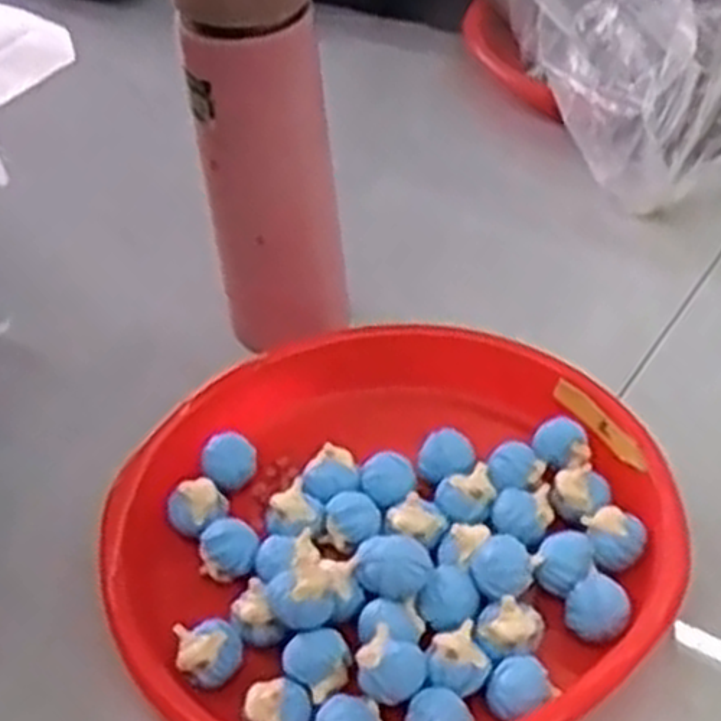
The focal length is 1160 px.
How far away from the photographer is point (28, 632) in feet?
1.715

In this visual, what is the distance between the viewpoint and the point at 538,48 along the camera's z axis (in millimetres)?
780

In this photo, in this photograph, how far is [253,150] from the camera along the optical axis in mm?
566

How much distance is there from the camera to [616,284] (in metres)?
0.677

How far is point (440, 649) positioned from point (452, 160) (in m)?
0.393

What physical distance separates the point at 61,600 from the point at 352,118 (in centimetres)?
40.1

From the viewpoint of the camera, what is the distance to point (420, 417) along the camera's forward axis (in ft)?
1.956

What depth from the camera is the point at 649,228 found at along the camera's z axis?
0.709 meters

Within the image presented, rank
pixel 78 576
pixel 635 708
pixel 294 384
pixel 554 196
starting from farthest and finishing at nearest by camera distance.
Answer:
pixel 554 196
pixel 294 384
pixel 78 576
pixel 635 708

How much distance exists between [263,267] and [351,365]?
71mm

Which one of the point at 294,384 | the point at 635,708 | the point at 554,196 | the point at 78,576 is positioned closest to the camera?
the point at 635,708

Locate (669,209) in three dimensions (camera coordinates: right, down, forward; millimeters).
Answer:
(192, -93, 712)

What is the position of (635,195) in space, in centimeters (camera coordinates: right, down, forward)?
(16.8, -10.1, 70.5)

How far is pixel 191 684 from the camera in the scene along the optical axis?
1.573 feet

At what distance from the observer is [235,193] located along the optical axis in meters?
0.580

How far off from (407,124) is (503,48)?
0.337 feet

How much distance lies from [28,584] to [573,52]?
1.533 ft

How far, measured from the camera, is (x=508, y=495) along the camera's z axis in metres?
0.535

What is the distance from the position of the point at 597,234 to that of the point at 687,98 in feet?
0.311

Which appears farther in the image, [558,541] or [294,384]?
[294,384]

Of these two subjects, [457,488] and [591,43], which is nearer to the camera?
[457,488]

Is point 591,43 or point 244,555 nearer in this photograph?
point 244,555

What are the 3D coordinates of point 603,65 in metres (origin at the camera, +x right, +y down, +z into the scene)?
(0.154, -0.186, 0.730)
